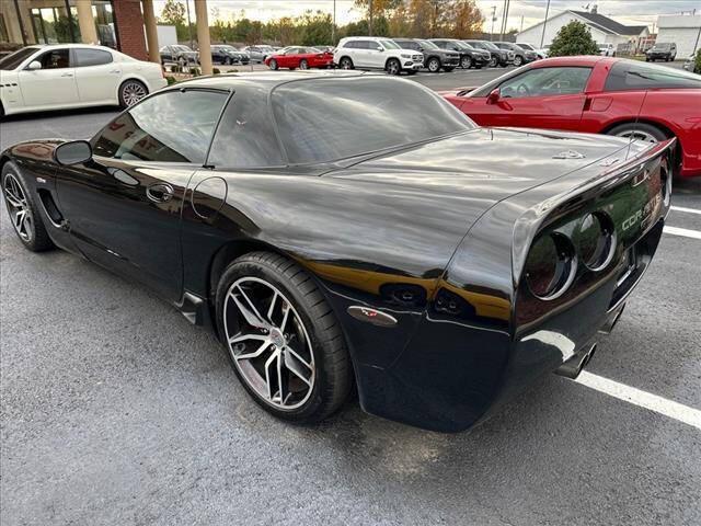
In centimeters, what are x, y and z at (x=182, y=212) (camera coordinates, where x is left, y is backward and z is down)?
(78, -243, -24)

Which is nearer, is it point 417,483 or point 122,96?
point 417,483

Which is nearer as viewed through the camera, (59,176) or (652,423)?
(652,423)

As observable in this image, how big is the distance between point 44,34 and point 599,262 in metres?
23.0

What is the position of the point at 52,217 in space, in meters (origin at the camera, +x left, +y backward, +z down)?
(2.08, -3.66, -0.32)

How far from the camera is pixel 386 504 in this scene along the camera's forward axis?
73.9 inches

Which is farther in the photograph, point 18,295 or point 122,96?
point 122,96

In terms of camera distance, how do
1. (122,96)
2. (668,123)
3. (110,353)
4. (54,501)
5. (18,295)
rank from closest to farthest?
(54,501), (110,353), (18,295), (668,123), (122,96)

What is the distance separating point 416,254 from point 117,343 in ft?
6.74

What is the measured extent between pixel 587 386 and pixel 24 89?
12.1m

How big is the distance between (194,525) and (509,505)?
1103 mm

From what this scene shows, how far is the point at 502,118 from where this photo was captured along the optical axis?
6273mm

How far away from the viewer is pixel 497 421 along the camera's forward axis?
2262 mm

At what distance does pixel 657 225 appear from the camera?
245 centimetres

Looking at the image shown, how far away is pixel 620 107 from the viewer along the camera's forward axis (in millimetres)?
5551

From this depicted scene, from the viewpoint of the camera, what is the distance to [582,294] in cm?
179

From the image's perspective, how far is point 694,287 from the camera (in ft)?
11.7

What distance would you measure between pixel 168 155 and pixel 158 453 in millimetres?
1467

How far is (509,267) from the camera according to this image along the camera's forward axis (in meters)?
1.52

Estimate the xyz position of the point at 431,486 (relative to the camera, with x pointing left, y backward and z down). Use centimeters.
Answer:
(-30, -195, 83)

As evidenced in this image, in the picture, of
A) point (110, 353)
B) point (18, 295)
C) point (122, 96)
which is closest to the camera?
point (110, 353)

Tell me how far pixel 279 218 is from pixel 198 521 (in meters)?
1.12

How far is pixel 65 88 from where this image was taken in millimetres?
11172
